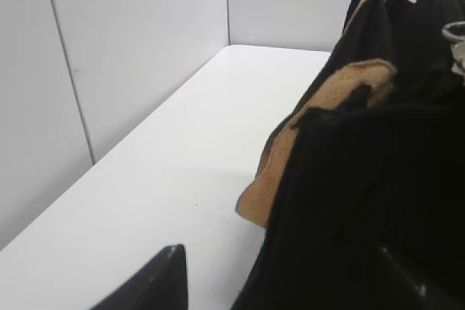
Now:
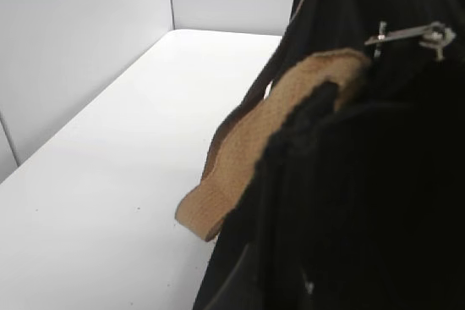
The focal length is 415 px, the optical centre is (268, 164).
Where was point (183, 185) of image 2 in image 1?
[237, 187]
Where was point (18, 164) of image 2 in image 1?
[93, 162]
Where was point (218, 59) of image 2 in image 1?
[270, 73]
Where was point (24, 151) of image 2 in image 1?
[99, 151]
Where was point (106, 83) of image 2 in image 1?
[168, 93]
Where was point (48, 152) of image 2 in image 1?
[119, 152]
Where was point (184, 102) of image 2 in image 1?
[238, 112]
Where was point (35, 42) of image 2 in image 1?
[113, 55]
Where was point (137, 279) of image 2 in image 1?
[195, 266]
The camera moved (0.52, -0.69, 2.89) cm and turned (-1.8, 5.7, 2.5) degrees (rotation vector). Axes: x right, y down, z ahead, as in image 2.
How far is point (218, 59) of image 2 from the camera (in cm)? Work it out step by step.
Same point in image 1: (270, 73)
Lens distortion: small
Corrected for the turn = (270, 73) rotated by (1.8, -5.7, -2.5) degrees = (224, 60)
Parallax in x = 224 - 218 = 6 px, too small to triangulate
Depth ≈ 58.6 cm
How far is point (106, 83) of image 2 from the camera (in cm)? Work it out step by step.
Same point in image 1: (168, 93)
Lens distortion: small
Corrected for the turn = (168, 93) rotated by (1.8, -5.7, -2.5) degrees = (119, 83)
Parallax in x = 119 - 106 = 13 px
Pixels from centre = 119 - 268 = -149 px
Depth = (focal length * move right - pixels from centre * move ahead) / parallax = (415 * 0.52 - (-149) * 2.89) / 13 = (215.8 - (-430.61)) / 13 = 646.41 / 13 = 49.7 cm
